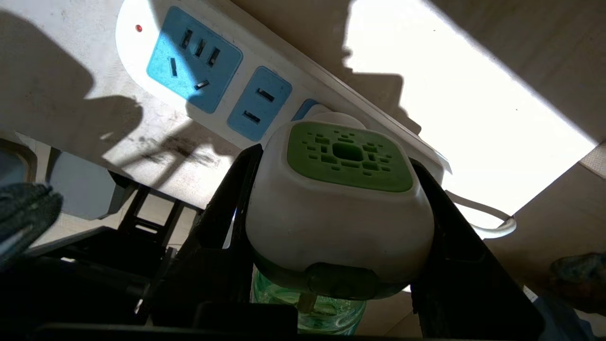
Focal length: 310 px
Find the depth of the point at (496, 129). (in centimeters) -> The depth is 20.2 cm.
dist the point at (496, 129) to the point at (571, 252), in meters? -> Straight line: 1.635 m.
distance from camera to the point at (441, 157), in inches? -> That's 8.1 in.
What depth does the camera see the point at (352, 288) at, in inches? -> It's about 3.0 in away.
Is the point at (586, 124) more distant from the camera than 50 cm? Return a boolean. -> false
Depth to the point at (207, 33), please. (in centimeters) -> That's 13.7 cm.
